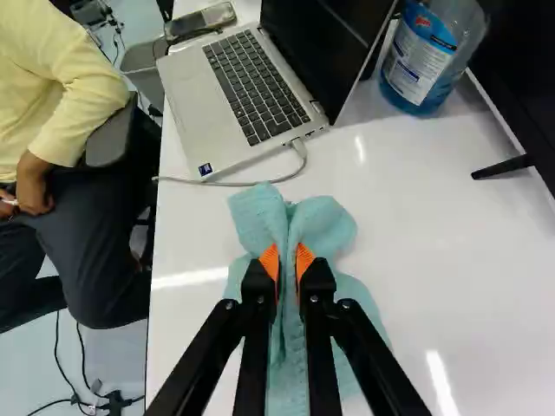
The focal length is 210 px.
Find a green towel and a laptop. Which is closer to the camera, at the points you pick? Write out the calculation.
Green towel: at (326, 224), depth ≈ 22.5 cm
Laptop: at (192, 101), depth ≈ 35.9 cm
Compare the depths: 22.5 < 35.9
Closer: green towel
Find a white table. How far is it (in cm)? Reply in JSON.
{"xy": [451, 251], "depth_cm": 24.7}
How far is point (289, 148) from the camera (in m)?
0.32
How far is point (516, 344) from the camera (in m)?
0.21
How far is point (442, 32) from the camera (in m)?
0.23
